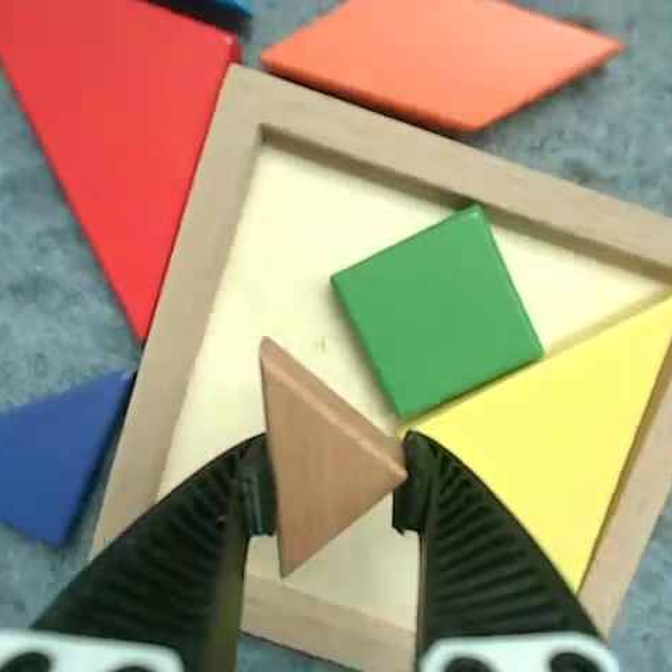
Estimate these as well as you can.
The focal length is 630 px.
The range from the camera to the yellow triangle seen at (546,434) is 14.0 centimeters.
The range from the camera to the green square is 13.7 centimeters.
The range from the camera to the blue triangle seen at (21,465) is 15.0 centimeters.
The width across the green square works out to 3.5 centimeters.
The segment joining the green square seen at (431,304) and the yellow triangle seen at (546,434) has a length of 3.8 centimeters.
